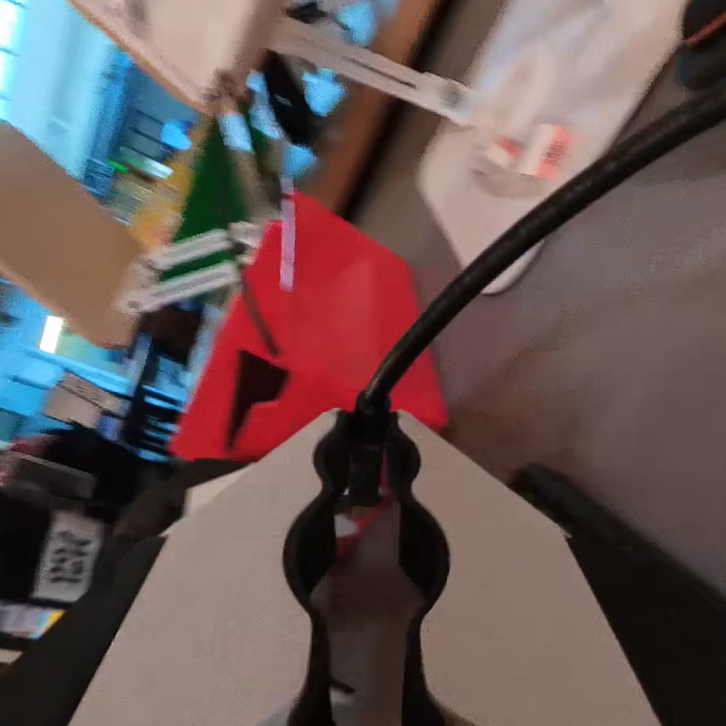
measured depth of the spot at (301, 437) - 12cm
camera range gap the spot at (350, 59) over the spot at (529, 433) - 17cm
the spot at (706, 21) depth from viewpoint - 20cm
